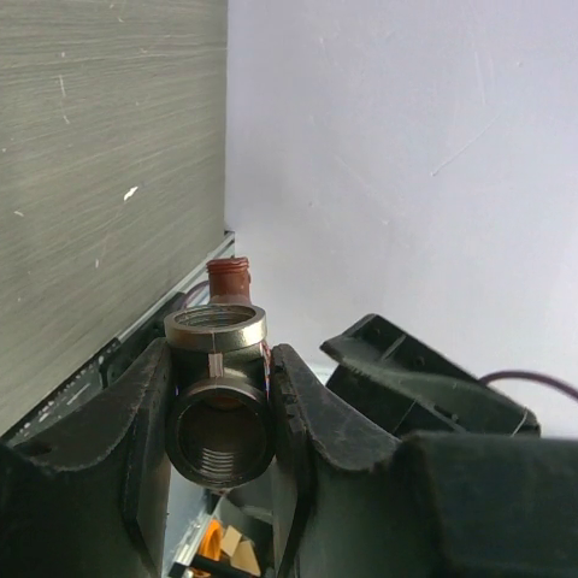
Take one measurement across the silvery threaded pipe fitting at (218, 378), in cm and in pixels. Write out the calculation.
True size ≈ 4.7 cm
Opposite edges: (218, 305), (220, 488)
Size in the image = sqrt((220 - 218)^2 + (488 - 305)^2) = 183 px
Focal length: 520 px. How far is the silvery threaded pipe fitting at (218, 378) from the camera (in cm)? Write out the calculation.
Depth = focal length * true size / size in the image = 520 * 4.7 / 183 = 13.4 cm
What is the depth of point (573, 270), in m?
0.714
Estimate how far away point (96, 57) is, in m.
0.465
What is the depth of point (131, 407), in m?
0.093
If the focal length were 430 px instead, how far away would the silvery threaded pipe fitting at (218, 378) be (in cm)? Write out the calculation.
Depth = focal length * true size / size in the image = 430 * 4.7 / 183 = 11.0 cm
